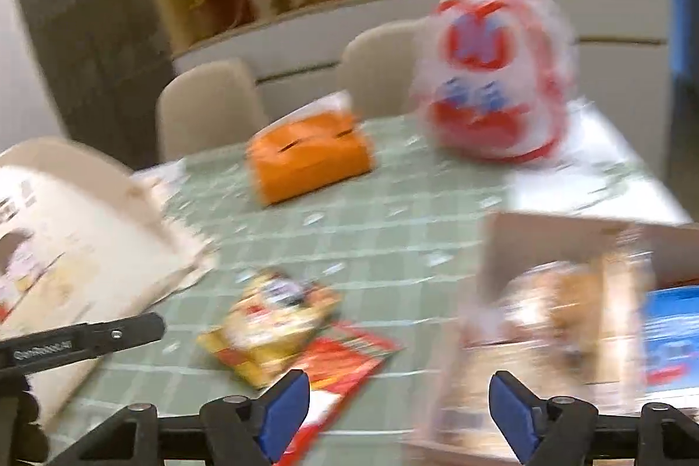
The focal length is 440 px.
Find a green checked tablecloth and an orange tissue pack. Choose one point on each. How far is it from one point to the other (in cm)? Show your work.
Green checked tablecloth: pixel (381, 232), depth ≈ 44.1 cm
Orange tissue pack: pixel (309, 162), depth ≈ 51.4 cm
Difference across the image ≈ 13.3 cm
Depth difference = 51.4 − 44.1 = 7.3 cm
Total distance = √(difference across the image² + depth difference²) = √(13.3² + 7.3²) = 15.2 cm
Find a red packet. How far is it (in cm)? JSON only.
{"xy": [343, 366], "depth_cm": 30.9}
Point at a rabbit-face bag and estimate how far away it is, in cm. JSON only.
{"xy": [495, 87], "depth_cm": 44.7}
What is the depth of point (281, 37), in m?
1.210
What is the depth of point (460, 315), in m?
0.250
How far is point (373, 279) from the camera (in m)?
0.389
